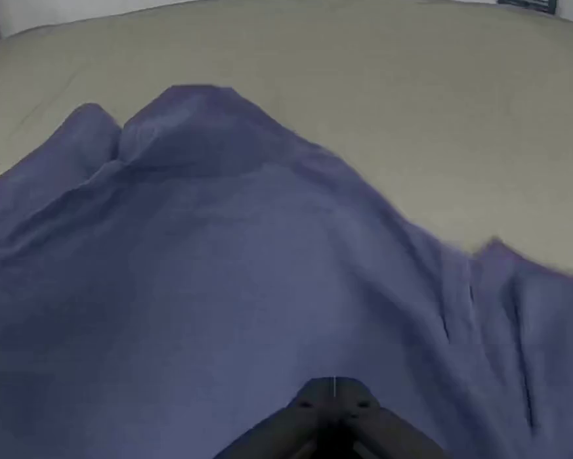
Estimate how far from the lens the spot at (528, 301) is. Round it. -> Around 20 cm.
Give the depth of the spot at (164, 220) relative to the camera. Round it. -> Around 26 cm.
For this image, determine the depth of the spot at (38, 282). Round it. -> Around 24 cm.
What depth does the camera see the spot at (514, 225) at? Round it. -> Around 25 cm.
